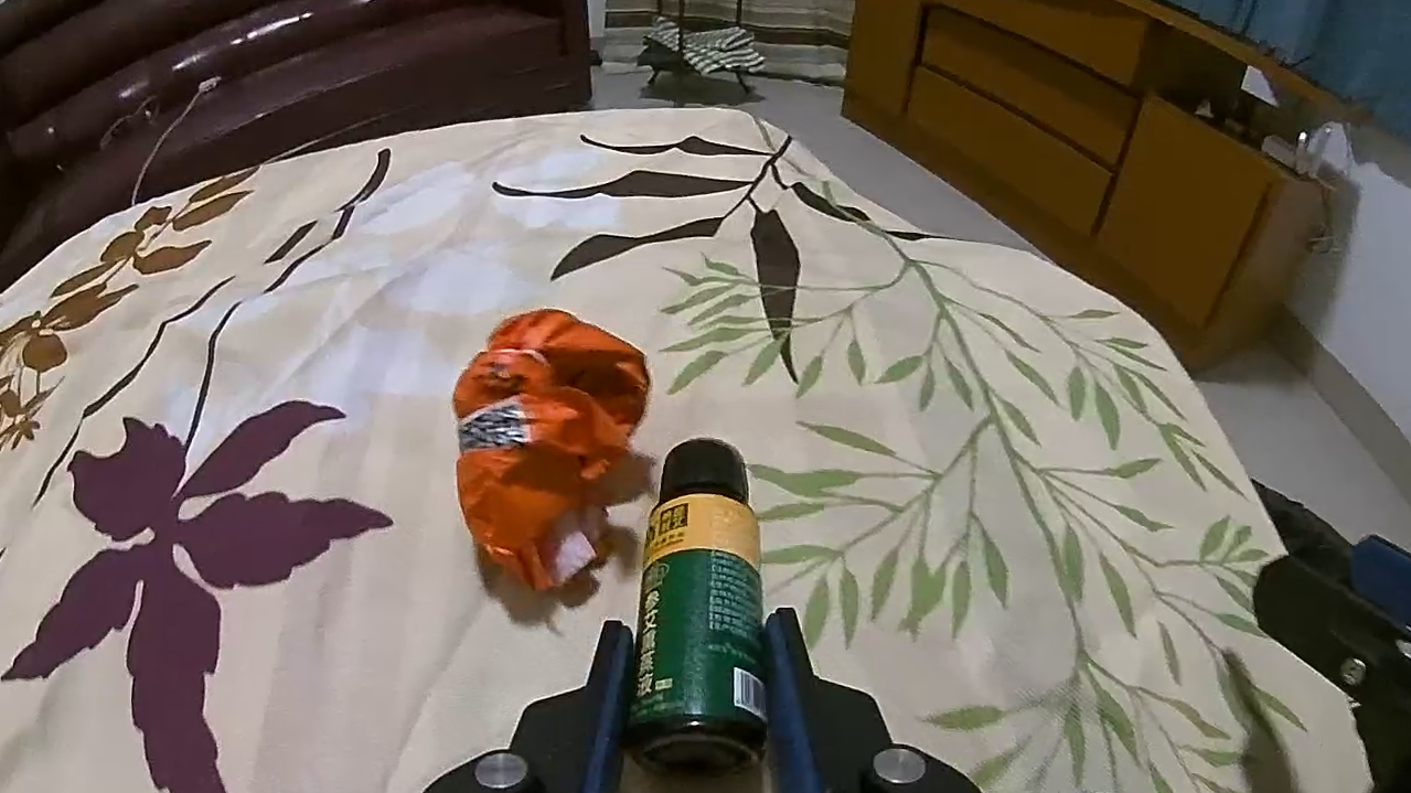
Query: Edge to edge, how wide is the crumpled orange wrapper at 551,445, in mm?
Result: 34 millimeters
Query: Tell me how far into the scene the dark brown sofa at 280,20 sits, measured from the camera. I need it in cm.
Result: 139.1 centimeters
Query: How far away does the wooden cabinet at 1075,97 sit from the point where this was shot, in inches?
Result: 44.2 inches
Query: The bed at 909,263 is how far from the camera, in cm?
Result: 23.5 centimeters
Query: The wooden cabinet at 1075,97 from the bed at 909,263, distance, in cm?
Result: 135.9 centimeters
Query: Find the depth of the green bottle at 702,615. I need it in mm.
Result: 113 millimeters
